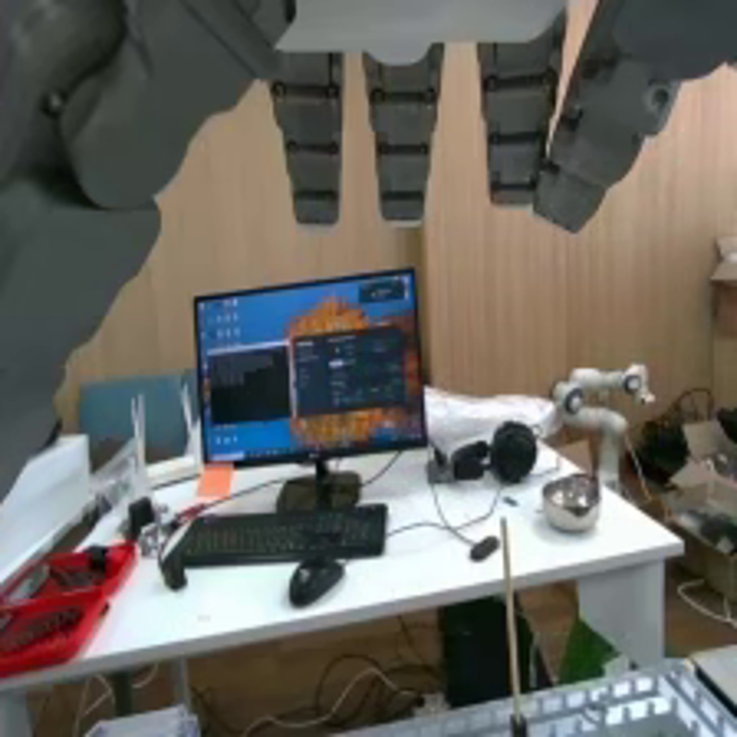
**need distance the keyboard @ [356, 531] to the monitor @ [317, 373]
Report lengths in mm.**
314

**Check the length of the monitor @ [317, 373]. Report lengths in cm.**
53.0

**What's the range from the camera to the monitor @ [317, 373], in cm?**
109.2

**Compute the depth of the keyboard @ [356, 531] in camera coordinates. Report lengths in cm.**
91.7

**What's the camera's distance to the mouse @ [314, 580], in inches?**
29.8

